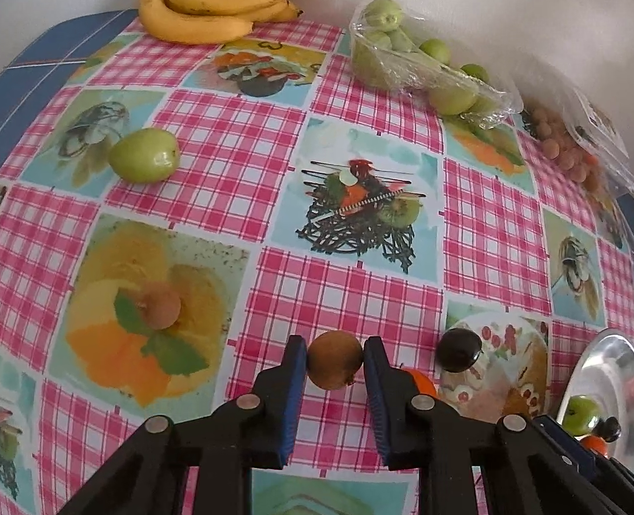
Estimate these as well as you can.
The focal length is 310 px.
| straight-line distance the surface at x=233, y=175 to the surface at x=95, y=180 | 11.0 centimetres |
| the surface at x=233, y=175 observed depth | 19.9 centimetres |
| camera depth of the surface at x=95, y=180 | 17.8 centimetres |
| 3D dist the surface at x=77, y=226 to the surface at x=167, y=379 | 12.5 centimetres |
